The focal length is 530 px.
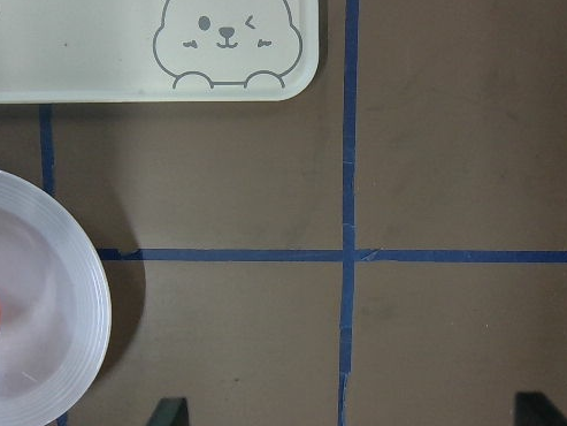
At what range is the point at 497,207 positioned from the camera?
0.428m

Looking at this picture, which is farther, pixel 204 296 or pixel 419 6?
pixel 204 296

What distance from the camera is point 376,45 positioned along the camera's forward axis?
0.414 metres

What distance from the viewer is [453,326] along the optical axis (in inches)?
17.49

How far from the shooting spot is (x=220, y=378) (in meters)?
0.461

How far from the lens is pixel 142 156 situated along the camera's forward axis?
43.7 cm

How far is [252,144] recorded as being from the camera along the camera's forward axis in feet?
1.413

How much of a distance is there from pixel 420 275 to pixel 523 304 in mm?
91

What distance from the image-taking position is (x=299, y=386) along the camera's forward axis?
459mm

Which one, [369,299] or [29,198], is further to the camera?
[369,299]

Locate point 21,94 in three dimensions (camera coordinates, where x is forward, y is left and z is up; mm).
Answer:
(430, 206, 93)

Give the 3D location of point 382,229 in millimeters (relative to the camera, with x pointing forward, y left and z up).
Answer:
(436, -81, -14)

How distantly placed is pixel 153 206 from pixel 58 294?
4.17 inches

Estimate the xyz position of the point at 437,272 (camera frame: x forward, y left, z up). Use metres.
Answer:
(0.438, -0.128, -0.049)

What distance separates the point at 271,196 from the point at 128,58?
0.155 metres

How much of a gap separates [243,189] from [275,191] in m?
0.026

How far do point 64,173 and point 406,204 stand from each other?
27.8 cm

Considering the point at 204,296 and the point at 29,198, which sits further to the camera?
the point at 204,296

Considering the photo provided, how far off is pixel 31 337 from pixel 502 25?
45.6cm

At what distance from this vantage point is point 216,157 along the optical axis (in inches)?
17.07

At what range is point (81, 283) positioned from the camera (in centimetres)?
42.5
